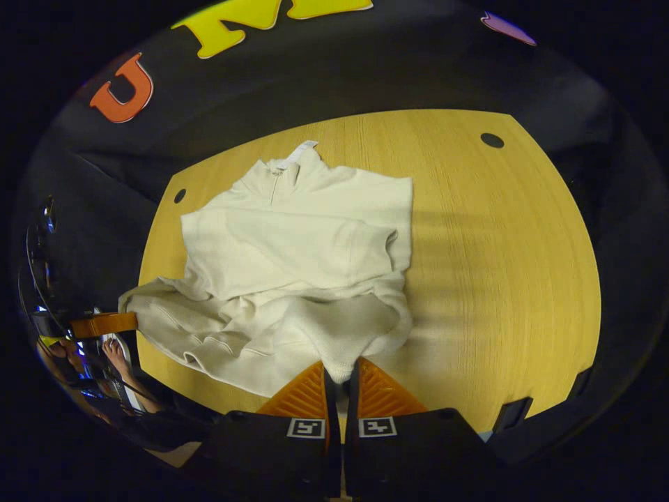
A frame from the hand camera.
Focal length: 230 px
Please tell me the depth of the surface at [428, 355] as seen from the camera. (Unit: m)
The depth is 0.242 meters.
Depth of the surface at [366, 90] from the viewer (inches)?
Somewhere near 14.6 inches.
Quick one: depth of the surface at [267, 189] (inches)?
The camera is 17.1 inches from the surface at [267, 189].
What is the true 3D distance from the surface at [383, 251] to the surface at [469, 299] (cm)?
approx 14.2 centimeters
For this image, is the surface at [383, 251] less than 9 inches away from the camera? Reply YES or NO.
NO
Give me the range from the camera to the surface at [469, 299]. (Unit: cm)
25.3 centimeters or so.
